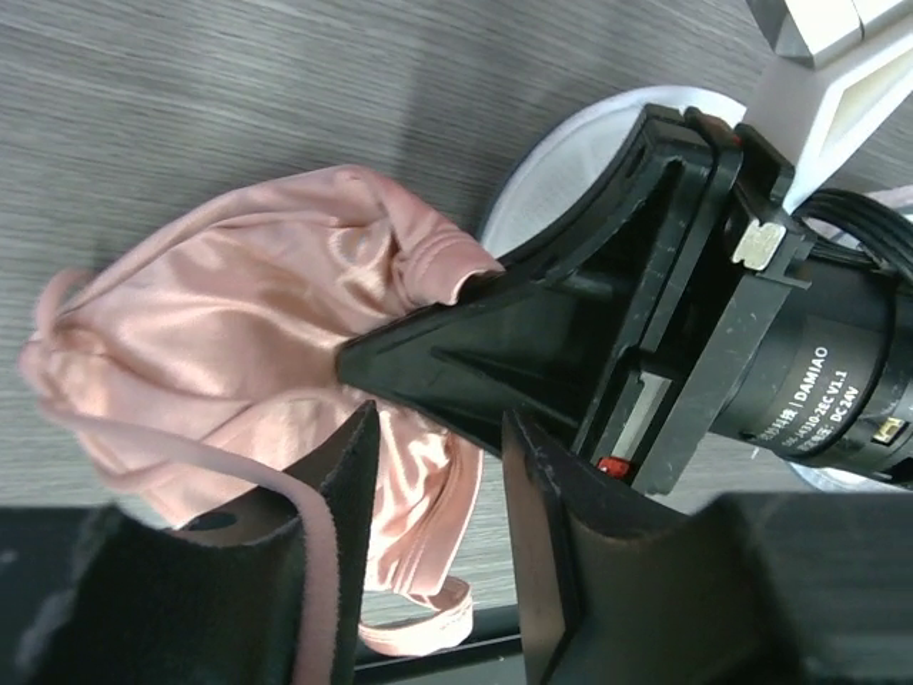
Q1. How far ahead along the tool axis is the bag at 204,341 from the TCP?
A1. 2.6 cm

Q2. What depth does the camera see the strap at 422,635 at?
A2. 21.0 cm

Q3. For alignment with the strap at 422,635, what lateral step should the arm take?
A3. left: 1.0 cm

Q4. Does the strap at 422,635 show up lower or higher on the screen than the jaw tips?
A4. lower

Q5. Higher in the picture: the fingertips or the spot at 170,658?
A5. the fingertips

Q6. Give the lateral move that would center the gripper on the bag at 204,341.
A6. left: 7.1 cm

